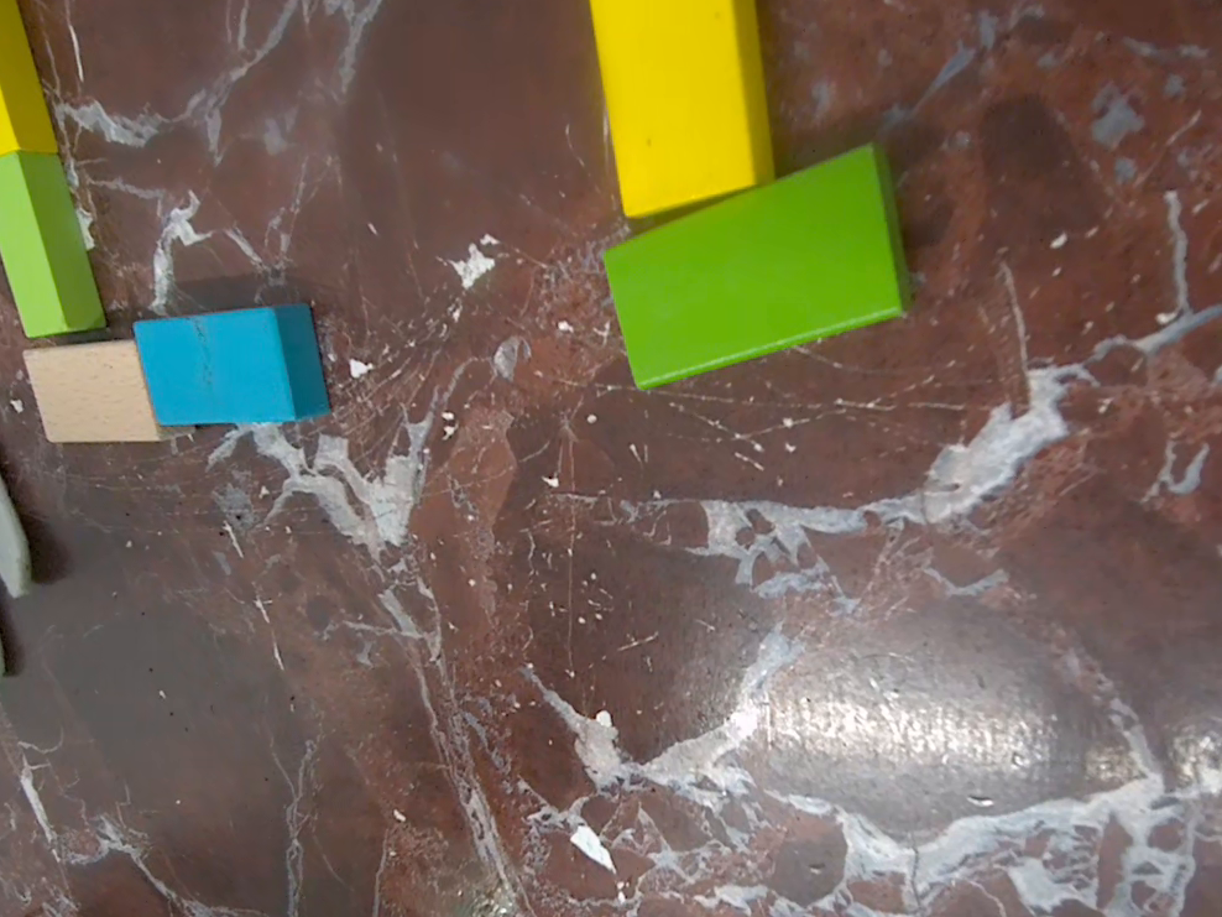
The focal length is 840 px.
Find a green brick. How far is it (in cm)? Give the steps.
Location: (774, 269)
Endpoints: (616, 309), (896, 226)
Size in the image = sqrt((896 - 616)^2 + (309 - 226)^2) = 292 px
Physical size: about 6.1 cm
Depth = focal length * physical size / size in the image = 840 * 6.1 / 292 = 17.5 cm
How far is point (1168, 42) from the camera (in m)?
0.144
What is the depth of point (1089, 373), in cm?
16.4
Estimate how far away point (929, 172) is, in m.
0.165
